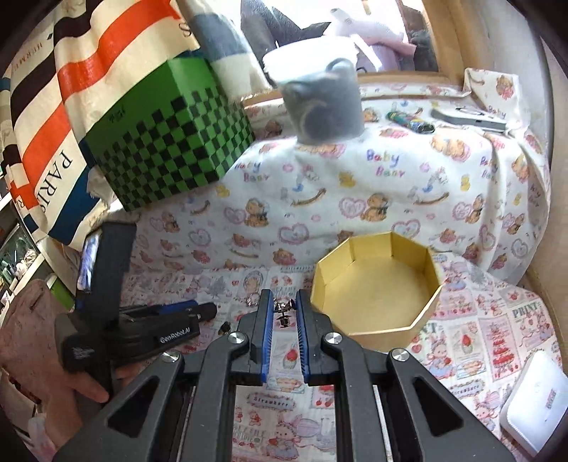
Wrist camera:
**Question:** Estimate, in the real 3D scene, the distance from the green checkered box at pixel 170,142 to the open yellow octagonal box at pixel 376,294.
(A) 258 millimeters (B) 175 millimeters
**Answer:** (A) 258 millimeters

**Question:** From where the camera stands, is the grey cup at pixel 322,102 or the open yellow octagonal box at pixel 376,294 closer?
(A) the open yellow octagonal box (B) the grey cup
**Answer:** (B) the grey cup

**Question:** Is pixel 253,402 located more distant from the camera compared to pixel 144,150?
(A) No (B) Yes
**Answer:** (A) No

**Question:** How far from the camera would you say pixel 310,182 is?
(A) 209 millimeters (B) 62 millimeters (C) 114 millimeters (D) 34 millimeters
**Answer:** (A) 209 millimeters

**Question:** What is the distance between the camera and the green checkered box at pixel 170,142?
(A) 173 millimeters (B) 352 millimeters
**Answer:** (A) 173 millimeters

